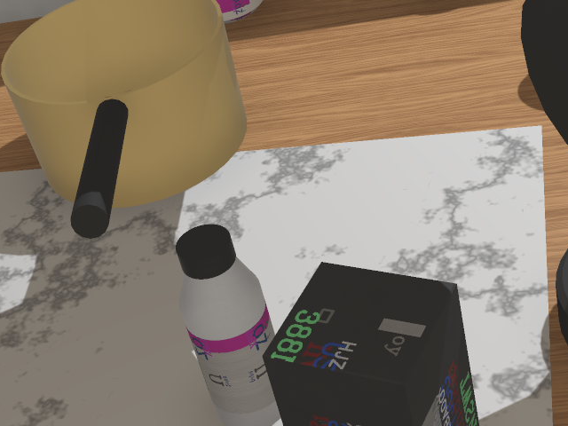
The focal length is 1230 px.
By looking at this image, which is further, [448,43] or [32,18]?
[32,18]

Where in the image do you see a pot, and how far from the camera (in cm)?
[153,117], 86.3 cm

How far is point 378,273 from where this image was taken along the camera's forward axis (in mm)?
597

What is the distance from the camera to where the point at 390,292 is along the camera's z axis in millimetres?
585

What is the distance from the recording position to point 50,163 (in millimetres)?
909

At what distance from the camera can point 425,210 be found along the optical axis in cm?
83.1

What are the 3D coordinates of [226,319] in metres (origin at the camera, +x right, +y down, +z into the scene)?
(-0.031, 0.057, 0.654)

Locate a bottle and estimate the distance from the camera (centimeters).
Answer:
(227, 326), 65.6 centimeters

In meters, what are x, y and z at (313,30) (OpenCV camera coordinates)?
(0.026, -0.157, 1.055)

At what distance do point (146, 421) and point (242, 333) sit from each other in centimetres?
10.7

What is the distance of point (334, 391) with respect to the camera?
1.846 feet

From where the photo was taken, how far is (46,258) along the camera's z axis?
0.876 meters

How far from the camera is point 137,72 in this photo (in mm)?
1022

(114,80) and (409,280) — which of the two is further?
(114,80)

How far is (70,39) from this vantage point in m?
0.986

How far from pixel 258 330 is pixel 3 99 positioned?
0.492m

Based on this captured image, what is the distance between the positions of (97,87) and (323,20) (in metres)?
0.205

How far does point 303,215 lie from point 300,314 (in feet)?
0.898

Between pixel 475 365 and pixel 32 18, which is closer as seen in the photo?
pixel 475 365
